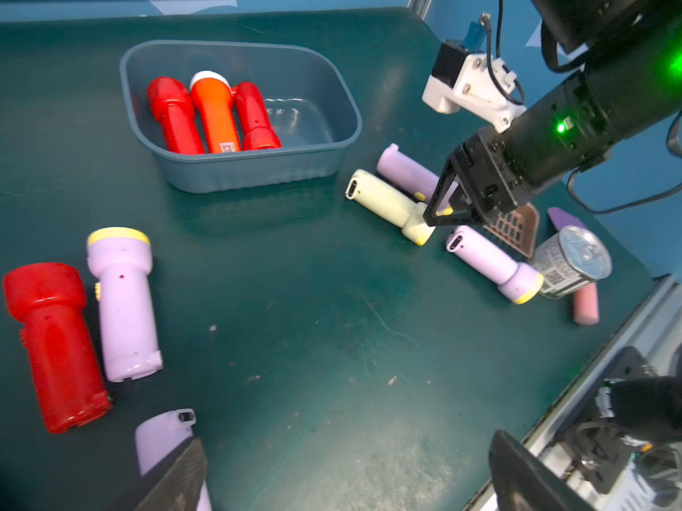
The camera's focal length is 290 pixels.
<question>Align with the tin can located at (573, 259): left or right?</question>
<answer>Right.</answer>
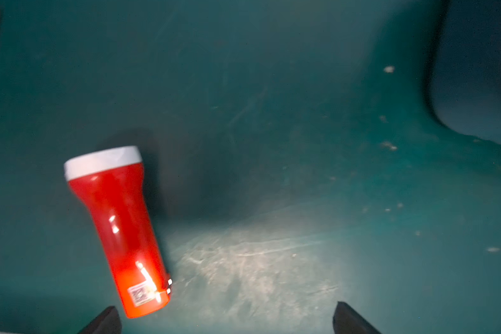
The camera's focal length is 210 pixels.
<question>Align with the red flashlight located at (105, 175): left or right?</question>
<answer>Left.</answer>
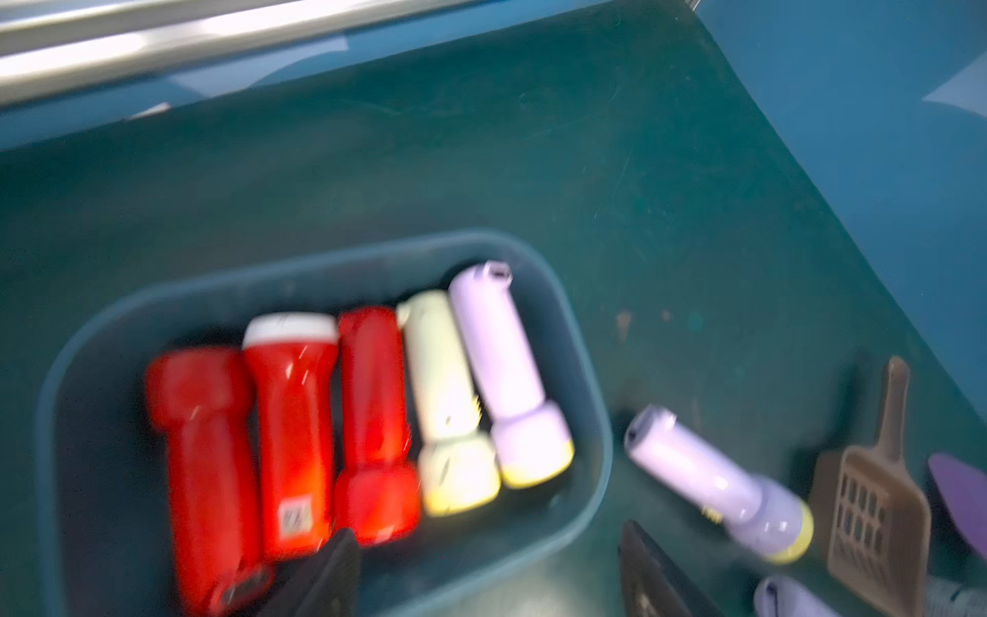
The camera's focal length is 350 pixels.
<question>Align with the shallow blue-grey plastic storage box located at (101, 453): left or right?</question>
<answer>Left.</answer>
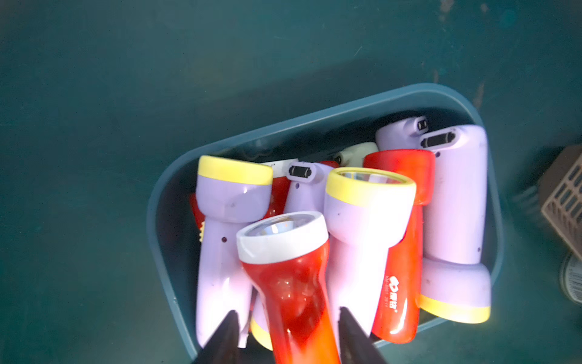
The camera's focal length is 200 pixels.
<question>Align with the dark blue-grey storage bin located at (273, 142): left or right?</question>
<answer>Left.</answer>
